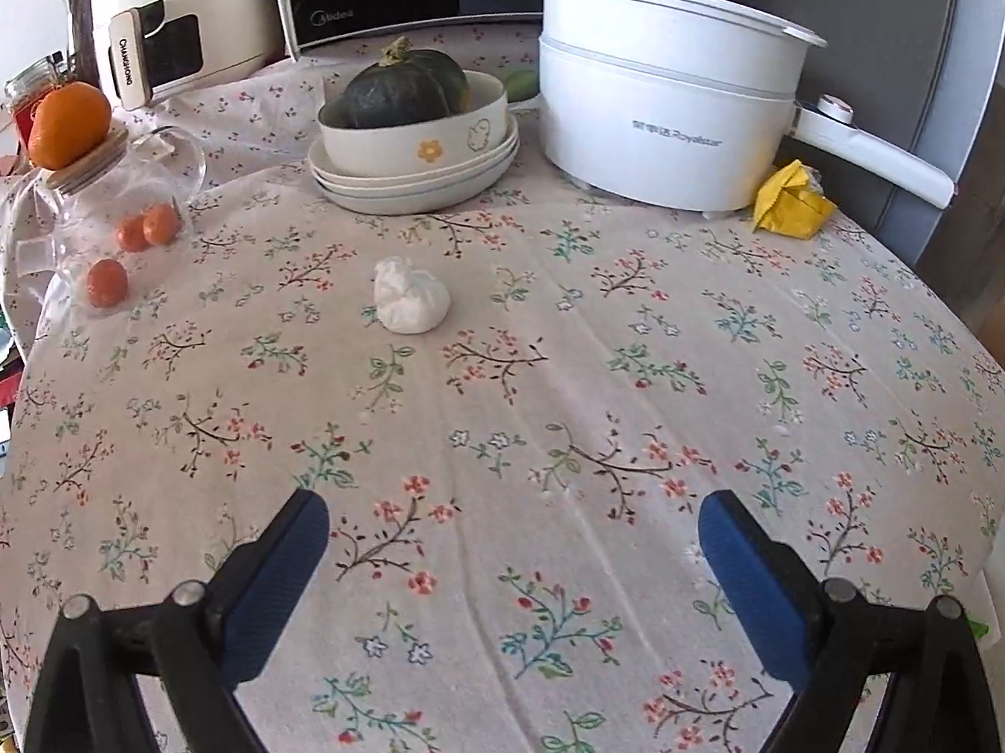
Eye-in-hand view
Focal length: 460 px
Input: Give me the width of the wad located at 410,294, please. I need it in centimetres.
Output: 4.4 centimetres
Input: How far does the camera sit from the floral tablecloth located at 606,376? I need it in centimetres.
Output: 23.3 centimetres
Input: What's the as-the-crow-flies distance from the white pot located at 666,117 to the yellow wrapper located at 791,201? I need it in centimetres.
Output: 13.1 centimetres
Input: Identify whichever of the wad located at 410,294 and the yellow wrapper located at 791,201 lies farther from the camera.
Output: The yellow wrapper
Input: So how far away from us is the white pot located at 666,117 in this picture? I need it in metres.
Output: 0.265 metres
